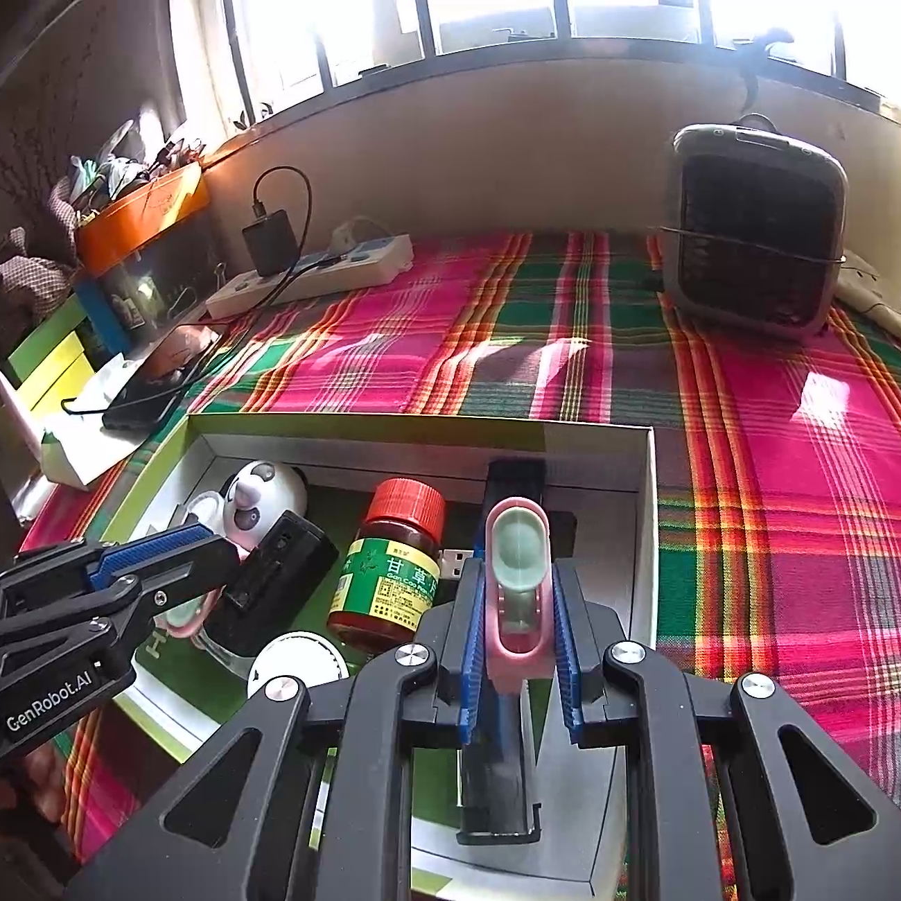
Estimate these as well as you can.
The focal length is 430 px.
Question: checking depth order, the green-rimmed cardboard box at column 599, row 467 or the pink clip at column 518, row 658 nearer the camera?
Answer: the pink clip

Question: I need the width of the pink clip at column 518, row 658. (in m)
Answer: 0.017 m

